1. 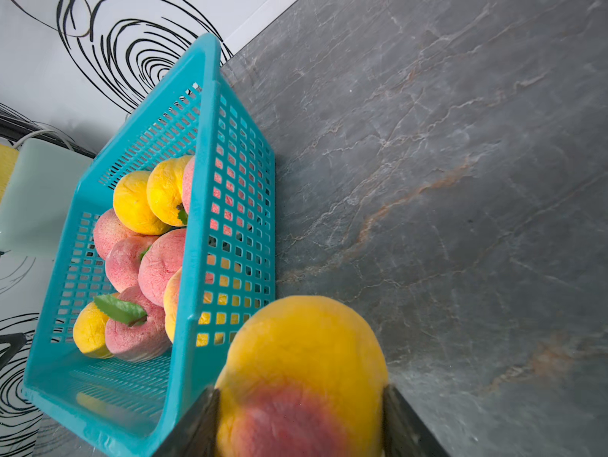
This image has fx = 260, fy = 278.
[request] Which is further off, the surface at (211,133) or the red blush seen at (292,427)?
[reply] The surface at (211,133)
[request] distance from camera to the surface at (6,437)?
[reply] 556 millimeters
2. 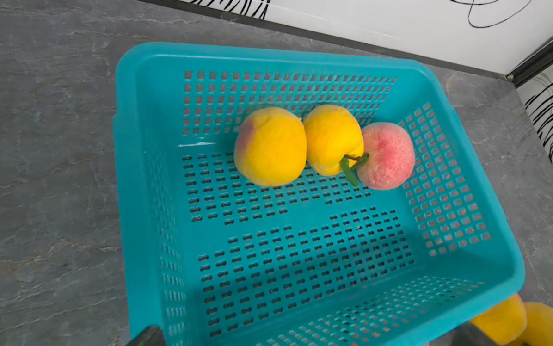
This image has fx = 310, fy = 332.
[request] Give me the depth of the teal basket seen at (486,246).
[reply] 320 millimeters
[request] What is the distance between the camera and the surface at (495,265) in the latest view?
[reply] 308 millimeters
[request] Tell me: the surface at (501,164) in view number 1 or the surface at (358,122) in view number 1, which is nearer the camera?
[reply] The surface at (501,164) in view number 1
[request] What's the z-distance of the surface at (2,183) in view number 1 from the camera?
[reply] 488 millimeters
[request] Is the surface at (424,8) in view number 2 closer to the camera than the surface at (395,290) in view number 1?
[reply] Nope
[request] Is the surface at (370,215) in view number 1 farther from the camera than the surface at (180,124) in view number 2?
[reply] Nope
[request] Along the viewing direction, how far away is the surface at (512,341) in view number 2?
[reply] 351 millimeters
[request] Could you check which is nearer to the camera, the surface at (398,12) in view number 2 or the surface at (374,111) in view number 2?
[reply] The surface at (374,111) in view number 2
